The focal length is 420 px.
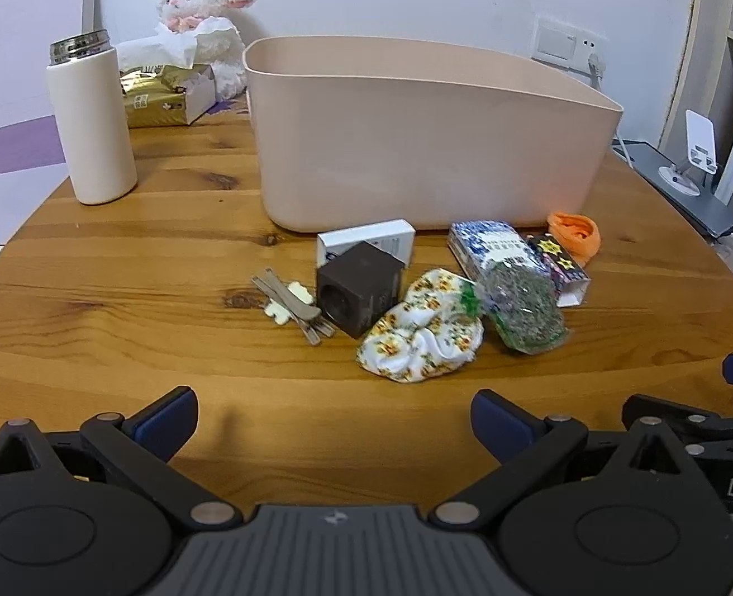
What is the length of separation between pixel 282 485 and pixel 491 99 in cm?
23.3

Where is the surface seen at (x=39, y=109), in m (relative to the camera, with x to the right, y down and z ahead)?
(-0.559, -0.328, 0.503)

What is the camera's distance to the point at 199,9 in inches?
17.91

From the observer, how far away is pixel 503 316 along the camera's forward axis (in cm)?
20.5

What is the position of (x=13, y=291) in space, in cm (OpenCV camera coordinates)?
(-25.7, -0.4, 22.5)

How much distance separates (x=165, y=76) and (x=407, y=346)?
47.6cm

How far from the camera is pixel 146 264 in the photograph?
0.258m

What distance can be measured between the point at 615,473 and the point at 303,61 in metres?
0.408

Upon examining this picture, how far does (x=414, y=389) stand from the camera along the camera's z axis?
205mm

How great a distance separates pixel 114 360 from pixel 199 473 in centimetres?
8.6

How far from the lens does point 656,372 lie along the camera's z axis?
22.3 centimetres

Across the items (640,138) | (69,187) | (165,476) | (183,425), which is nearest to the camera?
(165,476)

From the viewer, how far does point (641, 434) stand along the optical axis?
81mm

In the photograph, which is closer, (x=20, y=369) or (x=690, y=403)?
(x=20, y=369)

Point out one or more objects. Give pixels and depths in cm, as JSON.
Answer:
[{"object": "beige plastic bin", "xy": [424, 140], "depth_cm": 23.8}, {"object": "cream flask", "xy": [90, 123], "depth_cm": 26.2}, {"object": "tissue box", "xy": [167, 95], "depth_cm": 43.2}, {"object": "plush lamb", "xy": [204, 0], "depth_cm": 44.8}, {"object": "dark cube charger", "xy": [357, 293], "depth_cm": 20.6}, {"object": "white box", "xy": [368, 243], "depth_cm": 23.8}]

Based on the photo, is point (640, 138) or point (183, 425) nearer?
point (183, 425)

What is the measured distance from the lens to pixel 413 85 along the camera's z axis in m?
0.210

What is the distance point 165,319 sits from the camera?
0.734 feet
